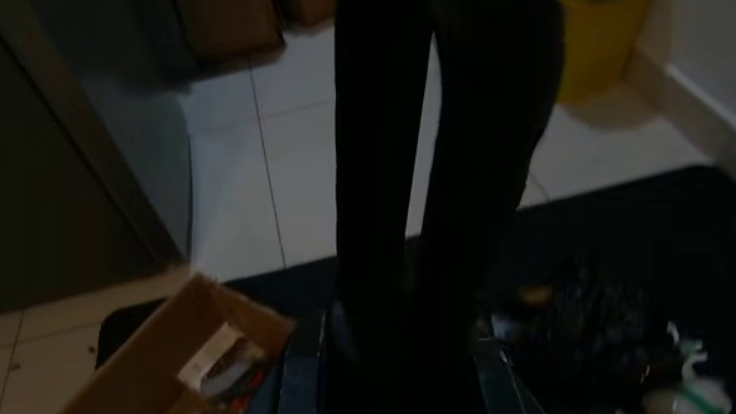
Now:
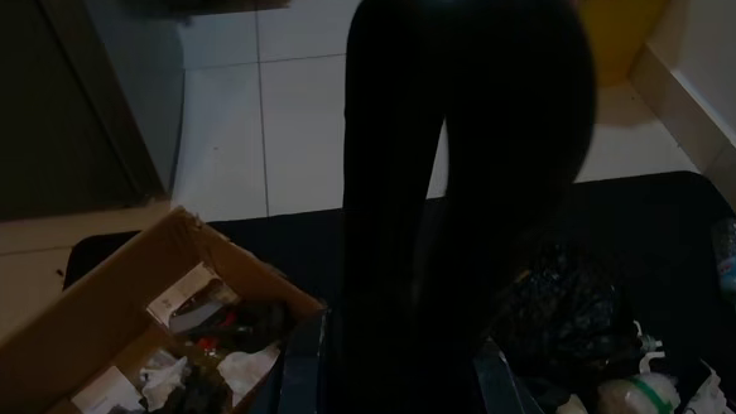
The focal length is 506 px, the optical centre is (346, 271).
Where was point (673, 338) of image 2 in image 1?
[714, 339]
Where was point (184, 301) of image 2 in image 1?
[214, 363]
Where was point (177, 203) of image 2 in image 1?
[195, 269]
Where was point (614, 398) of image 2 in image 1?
[660, 409]
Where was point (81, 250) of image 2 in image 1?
[109, 325]
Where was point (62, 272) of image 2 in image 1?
[94, 348]
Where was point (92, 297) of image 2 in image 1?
[124, 373]
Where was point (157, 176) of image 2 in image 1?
[173, 242]
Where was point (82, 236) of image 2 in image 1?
[109, 311]
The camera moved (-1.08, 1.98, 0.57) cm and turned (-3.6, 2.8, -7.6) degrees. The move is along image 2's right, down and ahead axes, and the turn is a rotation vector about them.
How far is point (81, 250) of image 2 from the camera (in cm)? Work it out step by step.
Same point in image 1: (109, 325)
Lens distortion: small
Without the rotation = (109, 325) rotated by (3.6, -2.8, 7.6) degrees = (76, 260)
Parallax in y = 260 - 250 = 10 px
Pixels from centre = 260 - 271 = -11 px
Depth = (focal length * move down - pixels from centre * move ahead) / parallax = (506 * 1.98 - (-11) * 0.57) / 10 = (1001.88 - (-6.27)) / 10 = 1008.15 / 10 = 100.8 cm
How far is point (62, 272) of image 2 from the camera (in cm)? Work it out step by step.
Same point in image 1: (94, 348)
Lens distortion: small
Without the rotation = (94, 348) rotated by (3.6, -2.8, 7.6) degrees = (58, 281)
Parallax in y = 281 - 272 = 9 px, too small to triangulate
Depth by eye ≈ 97.6 cm
